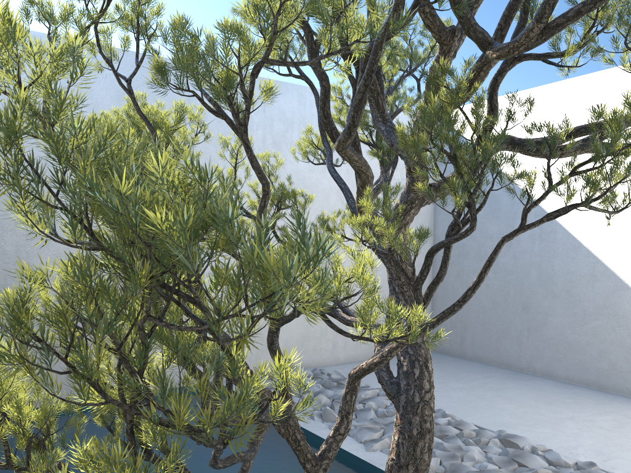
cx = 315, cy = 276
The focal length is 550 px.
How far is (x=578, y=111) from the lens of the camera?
4.84m

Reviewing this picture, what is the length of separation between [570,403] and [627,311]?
3.07 ft

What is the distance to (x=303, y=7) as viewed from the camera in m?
0.96

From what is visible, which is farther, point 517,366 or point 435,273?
point 435,273

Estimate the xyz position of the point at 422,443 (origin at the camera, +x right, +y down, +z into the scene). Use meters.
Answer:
(0.41, 0.63, 2.07)

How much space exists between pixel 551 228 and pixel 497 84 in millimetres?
3729

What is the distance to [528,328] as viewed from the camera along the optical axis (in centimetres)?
532

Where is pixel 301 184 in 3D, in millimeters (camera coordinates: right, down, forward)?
(-140, -885, 5264)

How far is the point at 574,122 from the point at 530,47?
160 inches

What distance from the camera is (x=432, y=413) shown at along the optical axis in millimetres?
2105

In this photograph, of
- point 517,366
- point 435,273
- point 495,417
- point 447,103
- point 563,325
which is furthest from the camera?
point 435,273

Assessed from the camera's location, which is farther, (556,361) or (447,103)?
(556,361)

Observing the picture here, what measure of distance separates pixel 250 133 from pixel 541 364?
349 cm

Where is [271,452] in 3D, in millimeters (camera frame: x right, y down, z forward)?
(-274, 1099, 3394)

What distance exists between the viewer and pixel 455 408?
417 centimetres

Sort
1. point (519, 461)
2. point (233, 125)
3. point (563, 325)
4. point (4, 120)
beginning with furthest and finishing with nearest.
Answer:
point (563, 325) > point (519, 461) > point (233, 125) > point (4, 120)

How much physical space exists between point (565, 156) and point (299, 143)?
1322 millimetres

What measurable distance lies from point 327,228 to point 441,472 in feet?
5.12

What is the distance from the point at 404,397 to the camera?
2.11 m

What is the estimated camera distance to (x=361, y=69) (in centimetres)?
141

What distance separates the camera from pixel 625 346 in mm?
4563

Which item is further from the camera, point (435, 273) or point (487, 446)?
point (435, 273)

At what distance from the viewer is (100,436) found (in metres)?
3.62
